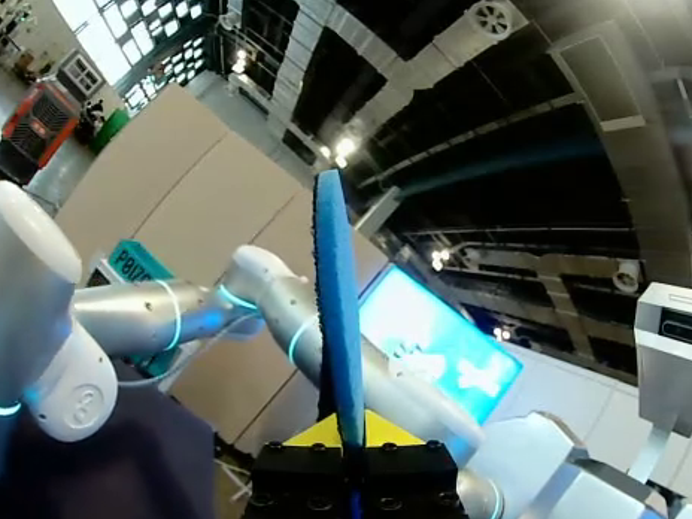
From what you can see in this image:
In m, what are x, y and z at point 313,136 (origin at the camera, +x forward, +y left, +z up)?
(8.440, 0.918, 3.493)

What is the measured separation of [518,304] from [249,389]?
742.3 cm

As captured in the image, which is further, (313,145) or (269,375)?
(313,145)

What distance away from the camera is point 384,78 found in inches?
219.03

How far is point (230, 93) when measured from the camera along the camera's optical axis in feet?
28.350

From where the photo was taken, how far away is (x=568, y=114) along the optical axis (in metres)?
3.640

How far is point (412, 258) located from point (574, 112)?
237.89 inches

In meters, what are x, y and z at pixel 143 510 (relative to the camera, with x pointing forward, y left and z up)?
(0.361, 0.400, -0.463)

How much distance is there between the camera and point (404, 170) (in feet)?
24.138

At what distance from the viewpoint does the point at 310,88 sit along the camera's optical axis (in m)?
7.050

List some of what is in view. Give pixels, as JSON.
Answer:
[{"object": "insole", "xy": [337, 285]}]

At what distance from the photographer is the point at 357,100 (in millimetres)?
6506

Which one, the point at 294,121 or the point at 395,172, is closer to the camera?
the point at 395,172

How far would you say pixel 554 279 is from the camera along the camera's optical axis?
5.940m

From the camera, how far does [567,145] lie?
403.2 cm

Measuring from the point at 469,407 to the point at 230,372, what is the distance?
5.080 ft

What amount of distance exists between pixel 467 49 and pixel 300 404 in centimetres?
513.2

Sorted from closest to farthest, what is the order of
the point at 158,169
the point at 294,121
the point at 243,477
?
1. the point at 243,477
2. the point at 158,169
3. the point at 294,121
